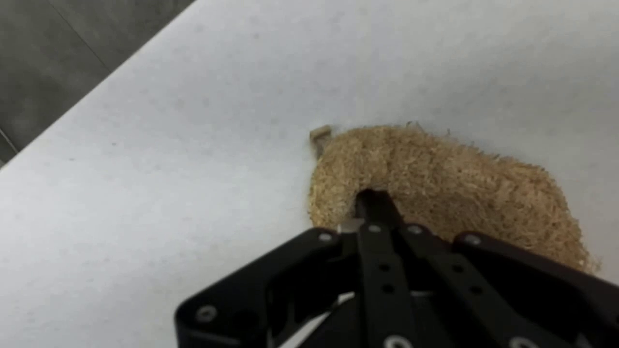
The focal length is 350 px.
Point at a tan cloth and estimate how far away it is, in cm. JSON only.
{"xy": [464, 179], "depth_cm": 15.5}
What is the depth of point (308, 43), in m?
0.152
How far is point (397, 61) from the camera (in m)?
0.155
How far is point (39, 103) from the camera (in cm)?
107.5
